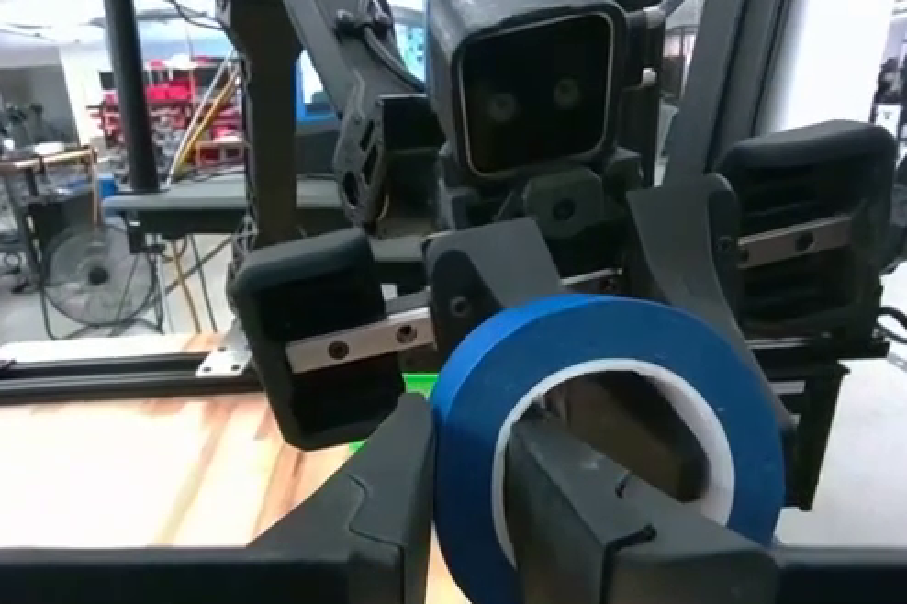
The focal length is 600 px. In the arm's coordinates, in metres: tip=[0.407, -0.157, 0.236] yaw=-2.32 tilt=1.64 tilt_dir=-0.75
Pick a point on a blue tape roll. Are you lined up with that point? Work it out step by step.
Blue tape roll: at (564, 336)
Going straight down, the gripper lands at: (467, 425)
Offset right in the image ~ 0.015 m
Offset up in the image ~ -0.003 m
Image right, in the arm's axes = (cos(yaw), sin(yaw)) = (cos(-2.32), sin(-2.32)) = (-0.681, -0.732)
Image up, in the arm's axes = (-sin(yaw), cos(yaw)) = (0.732, -0.681)
Move = offset right * image right + offset up * image up = 0.015 * (-0.681, -0.732) + (-0.003) * (0.732, -0.681) = (-0.012, -0.009) m
Target = tip + move = (0.407, -0.157) + (-0.012, -0.009) = (0.395, -0.166) m
Length of the move = sqrt((-0.012)**2 + (-0.009)**2) = 0.015 m
Lined up (within 0.02 m)? 0.015 < 0.02, so yes
